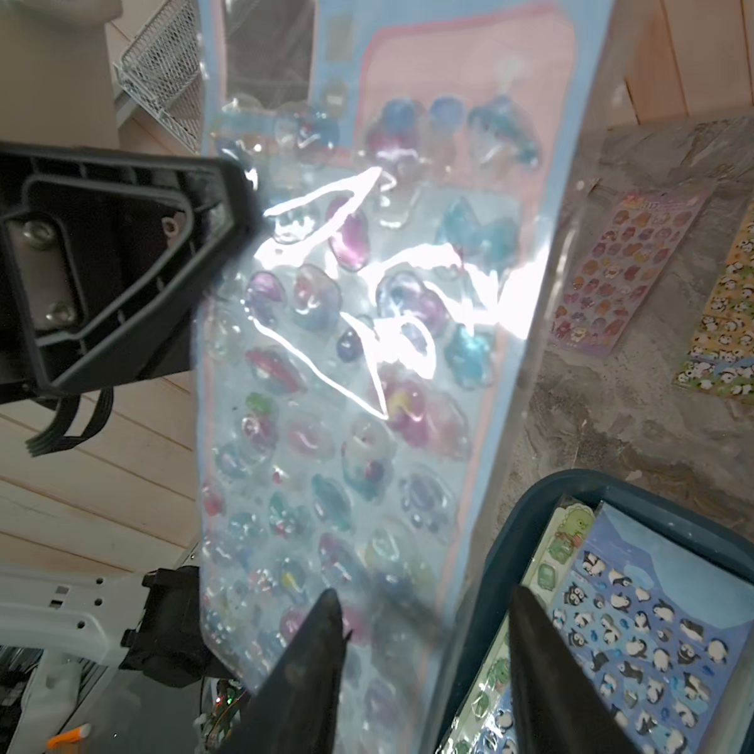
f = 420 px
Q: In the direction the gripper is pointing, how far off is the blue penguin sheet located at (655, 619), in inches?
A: 4.1 inches
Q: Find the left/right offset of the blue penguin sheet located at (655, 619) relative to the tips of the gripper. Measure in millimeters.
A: right by 136 millimeters
